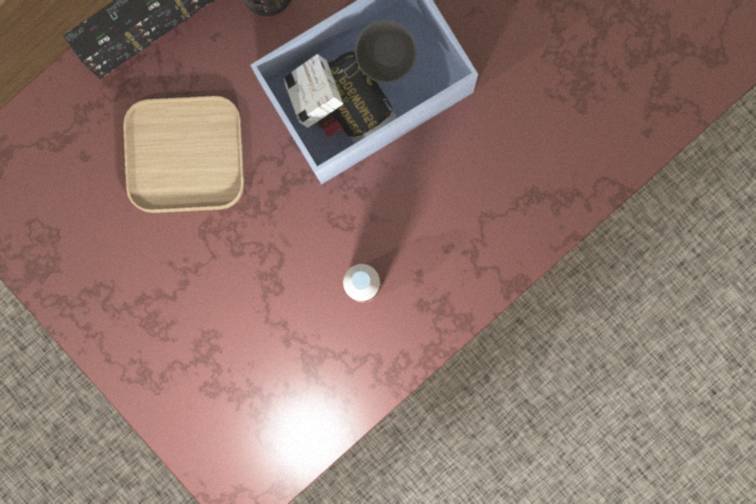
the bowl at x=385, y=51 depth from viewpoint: 3.2 m
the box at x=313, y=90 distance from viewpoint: 3.2 m
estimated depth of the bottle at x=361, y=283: 3.2 m
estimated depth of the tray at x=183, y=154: 3.4 m
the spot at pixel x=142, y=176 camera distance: 3.4 m
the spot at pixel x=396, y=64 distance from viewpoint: 3.2 m
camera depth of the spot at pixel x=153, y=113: 3.4 m
